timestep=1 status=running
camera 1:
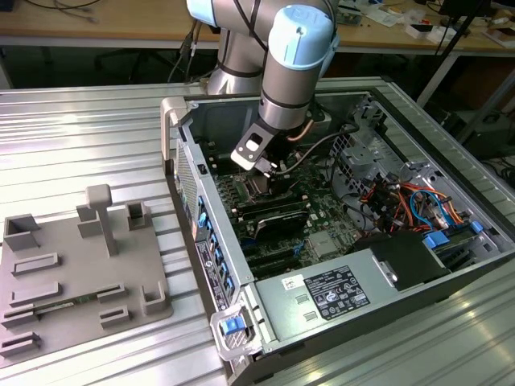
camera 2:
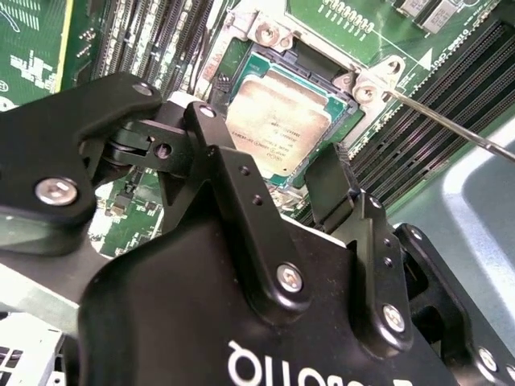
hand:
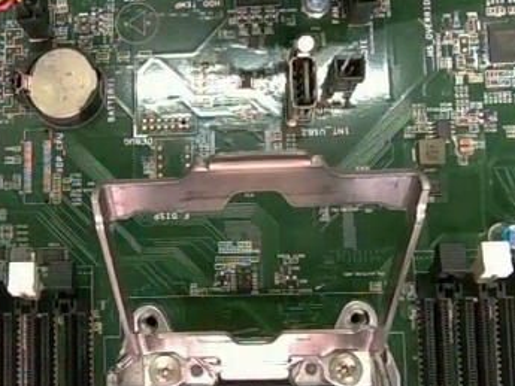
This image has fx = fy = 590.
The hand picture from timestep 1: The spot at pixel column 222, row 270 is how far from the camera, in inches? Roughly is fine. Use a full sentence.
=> The spot at pixel column 222, row 270 appears at a camera distance of 6 inches.
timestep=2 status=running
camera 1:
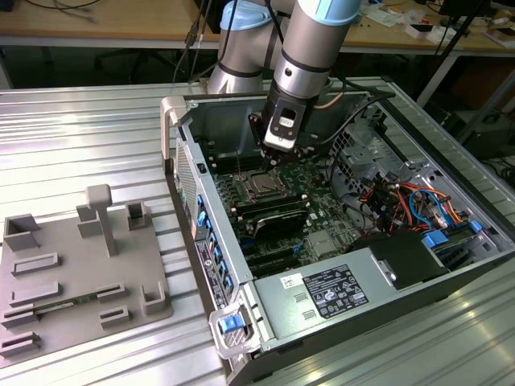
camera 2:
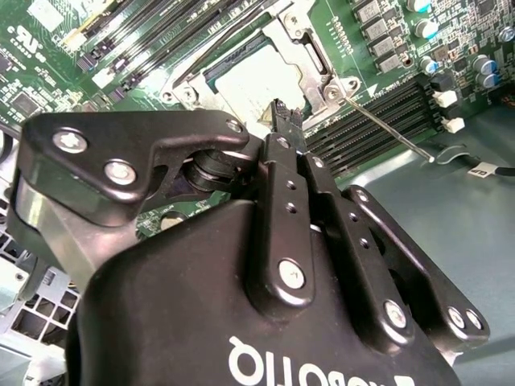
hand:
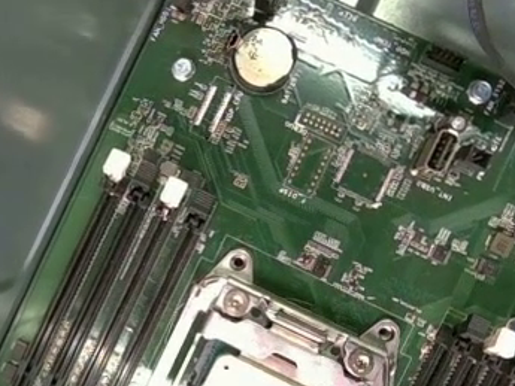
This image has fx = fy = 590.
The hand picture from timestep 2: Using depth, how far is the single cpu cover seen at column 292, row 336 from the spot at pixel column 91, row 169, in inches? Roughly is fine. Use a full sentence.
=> The straight-line distance between the single cpu cover seen at column 292, row 336 and the spot at pixel column 91, row 169 is 4 inches.
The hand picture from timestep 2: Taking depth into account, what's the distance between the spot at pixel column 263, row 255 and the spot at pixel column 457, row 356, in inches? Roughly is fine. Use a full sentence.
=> In the real scene, the spot at pixel column 263, row 255 and the spot at pixel column 457, row 356 are separated by 3 inches, point to point.
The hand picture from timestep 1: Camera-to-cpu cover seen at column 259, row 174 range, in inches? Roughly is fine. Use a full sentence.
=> The distance from the camera to the cpu cover seen at column 259, row 174 is 4 inches.
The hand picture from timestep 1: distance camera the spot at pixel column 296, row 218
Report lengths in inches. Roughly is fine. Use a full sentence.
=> The spot at pixel column 296, row 218 sits 6 inches from the camera.
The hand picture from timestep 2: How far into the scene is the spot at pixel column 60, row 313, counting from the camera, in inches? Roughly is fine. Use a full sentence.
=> The spot at pixel column 60, row 313 sits 8 inches from the camera.
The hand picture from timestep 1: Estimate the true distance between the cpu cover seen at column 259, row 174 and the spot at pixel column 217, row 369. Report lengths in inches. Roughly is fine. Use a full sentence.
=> The cpu cover seen at column 259, row 174 and the spot at pixel column 217, row 369 are 3 inches apart.
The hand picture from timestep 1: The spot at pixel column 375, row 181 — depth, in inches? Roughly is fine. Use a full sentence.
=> Seen from the camera, the spot at pixel column 375, row 181 lies at a depth of 4 inches.
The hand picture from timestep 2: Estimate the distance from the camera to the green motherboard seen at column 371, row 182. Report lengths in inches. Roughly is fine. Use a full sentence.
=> The green motherboard seen at column 371, row 182 has a depth from the camera of 8 inches.
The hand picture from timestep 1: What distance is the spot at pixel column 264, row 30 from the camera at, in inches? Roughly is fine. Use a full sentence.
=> From where the picture was taken, the spot at pixel column 264, row 30 is about 7 inches away.
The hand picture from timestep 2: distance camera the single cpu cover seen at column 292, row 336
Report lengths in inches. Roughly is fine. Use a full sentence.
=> The z-distance from the camera to the single cpu cover seen at column 292, row 336 is 8 inches.
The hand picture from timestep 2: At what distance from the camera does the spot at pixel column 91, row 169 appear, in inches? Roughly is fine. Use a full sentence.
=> The camera's distance to the spot at pixel column 91, row 169 comes out to 8 inches.
